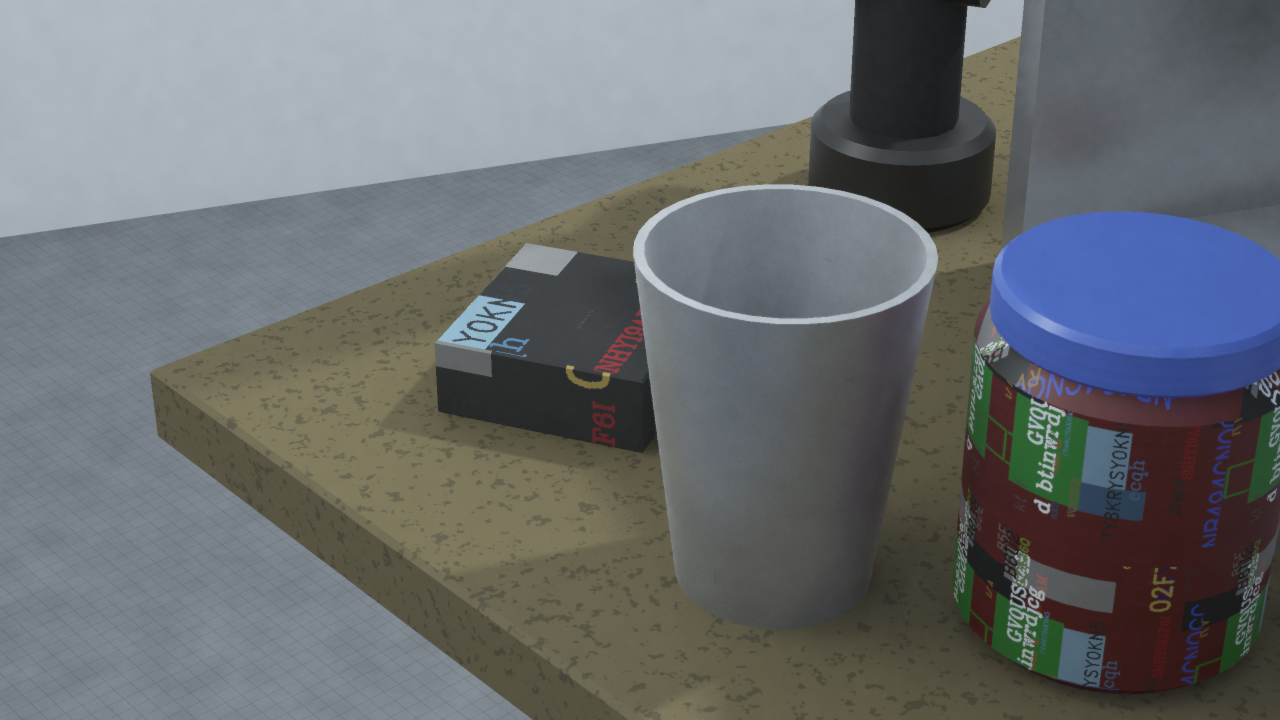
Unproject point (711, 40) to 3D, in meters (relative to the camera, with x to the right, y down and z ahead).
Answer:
(0.101, -0.453, 3.135)

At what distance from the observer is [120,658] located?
2.147 m

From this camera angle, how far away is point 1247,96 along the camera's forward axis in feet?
2.670

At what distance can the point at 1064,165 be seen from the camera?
805mm

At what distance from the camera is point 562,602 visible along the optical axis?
649 millimetres

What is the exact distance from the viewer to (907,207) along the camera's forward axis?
0.846 meters

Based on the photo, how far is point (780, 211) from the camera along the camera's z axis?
646mm

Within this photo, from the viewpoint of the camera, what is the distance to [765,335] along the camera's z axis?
57.6 centimetres

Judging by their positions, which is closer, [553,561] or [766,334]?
[766,334]

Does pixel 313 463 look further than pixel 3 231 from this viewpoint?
No

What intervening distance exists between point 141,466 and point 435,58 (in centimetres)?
81.9

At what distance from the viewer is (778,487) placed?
1.990 feet

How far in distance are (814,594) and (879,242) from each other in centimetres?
10.3

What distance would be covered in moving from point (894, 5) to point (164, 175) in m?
2.260

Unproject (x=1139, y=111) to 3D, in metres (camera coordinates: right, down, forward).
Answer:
(0.181, -0.090, 0.803)

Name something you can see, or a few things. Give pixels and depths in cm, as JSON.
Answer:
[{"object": "box", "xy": [553, 351], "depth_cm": 72.1}]

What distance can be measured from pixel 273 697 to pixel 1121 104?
1456 millimetres
